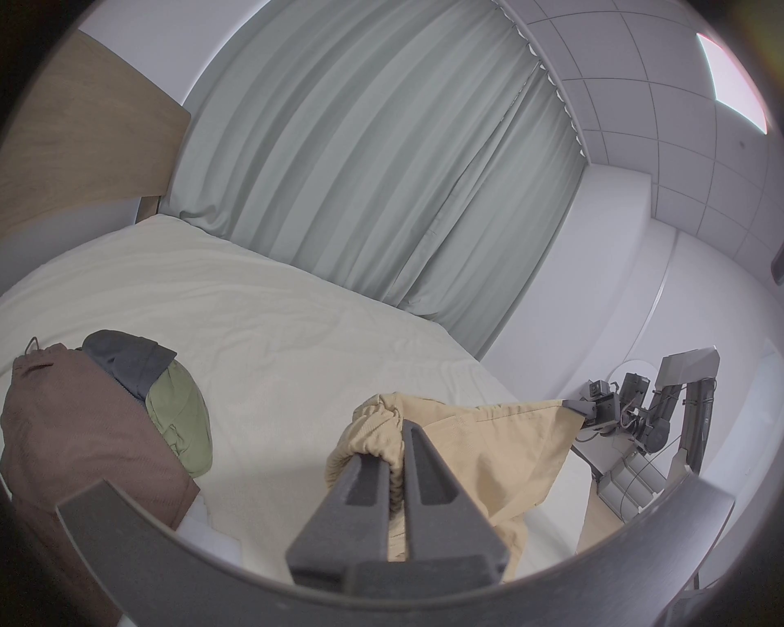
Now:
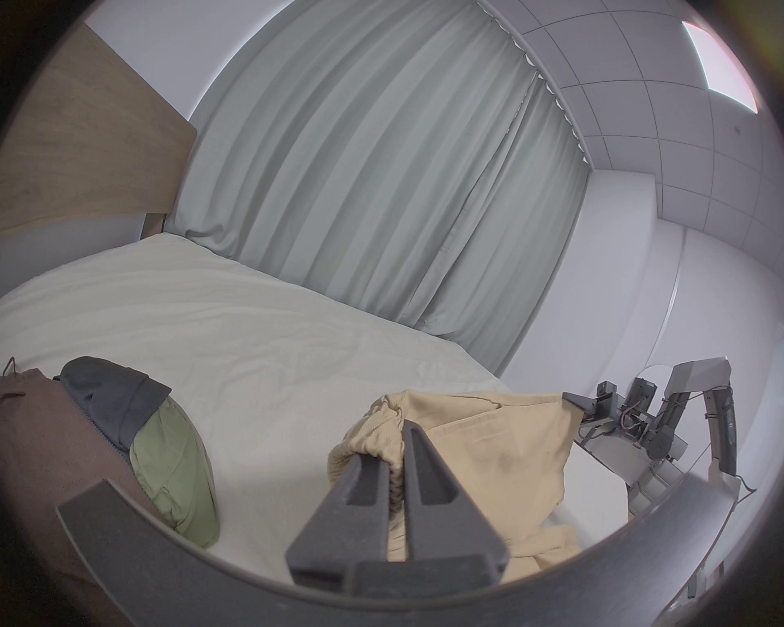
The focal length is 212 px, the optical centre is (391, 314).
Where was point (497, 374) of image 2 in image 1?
[479, 356]
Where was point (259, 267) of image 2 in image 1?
[250, 247]
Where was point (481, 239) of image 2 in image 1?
[467, 224]
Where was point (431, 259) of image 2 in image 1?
[417, 241]
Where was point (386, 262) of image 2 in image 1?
[372, 243]
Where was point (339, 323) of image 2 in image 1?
[323, 301]
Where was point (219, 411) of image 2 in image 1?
[215, 371]
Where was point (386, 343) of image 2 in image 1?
[368, 320]
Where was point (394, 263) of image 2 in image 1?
[380, 244]
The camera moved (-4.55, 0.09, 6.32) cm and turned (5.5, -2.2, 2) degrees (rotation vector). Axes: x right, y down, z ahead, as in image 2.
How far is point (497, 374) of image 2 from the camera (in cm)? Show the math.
Same point in image 1: (479, 356)
Lens distortion: too large to triangulate
Depth ≈ 198.5 cm
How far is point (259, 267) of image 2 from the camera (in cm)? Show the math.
Same point in image 1: (250, 247)
Lens distortion: too large to triangulate
Depth ≈ 92.9 cm
